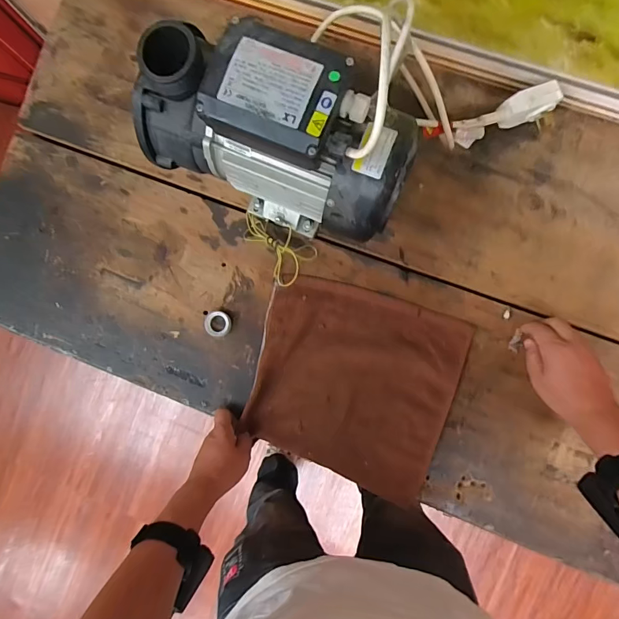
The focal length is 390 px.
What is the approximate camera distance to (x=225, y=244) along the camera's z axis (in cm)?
60.7

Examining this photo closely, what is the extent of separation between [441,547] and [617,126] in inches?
27.04

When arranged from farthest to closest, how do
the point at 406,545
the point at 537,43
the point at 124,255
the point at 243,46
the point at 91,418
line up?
the point at 91,418
the point at 406,545
the point at 124,255
the point at 537,43
the point at 243,46

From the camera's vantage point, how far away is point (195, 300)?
1.963 ft

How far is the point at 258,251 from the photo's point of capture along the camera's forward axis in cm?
59.9

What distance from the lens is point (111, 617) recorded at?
0.312 m

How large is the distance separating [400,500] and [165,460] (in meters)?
1.086

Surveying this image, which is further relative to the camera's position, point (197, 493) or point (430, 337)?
point (430, 337)

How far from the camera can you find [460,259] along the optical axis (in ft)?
1.909

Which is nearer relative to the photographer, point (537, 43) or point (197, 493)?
point (197, 493)

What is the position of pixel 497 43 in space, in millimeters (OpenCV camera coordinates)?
(241, -338, 546)

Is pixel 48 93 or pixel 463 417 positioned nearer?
pixel 463 417

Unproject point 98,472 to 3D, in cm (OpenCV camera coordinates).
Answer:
(-78.9, 61.4, 138.9)

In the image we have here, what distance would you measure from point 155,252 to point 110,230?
0.080 meters

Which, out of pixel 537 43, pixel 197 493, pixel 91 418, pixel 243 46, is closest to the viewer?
pixel 243 46

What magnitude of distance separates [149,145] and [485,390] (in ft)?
1.769

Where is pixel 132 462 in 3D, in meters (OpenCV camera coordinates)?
(-0.642, 0.558, 1.355)

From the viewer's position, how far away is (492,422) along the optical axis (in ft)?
1.826

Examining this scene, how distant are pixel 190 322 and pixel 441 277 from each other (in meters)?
0.380

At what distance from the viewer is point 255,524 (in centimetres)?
73.0

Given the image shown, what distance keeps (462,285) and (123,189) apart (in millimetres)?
537

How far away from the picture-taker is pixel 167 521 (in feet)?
1.351

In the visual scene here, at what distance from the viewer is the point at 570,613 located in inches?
47.57
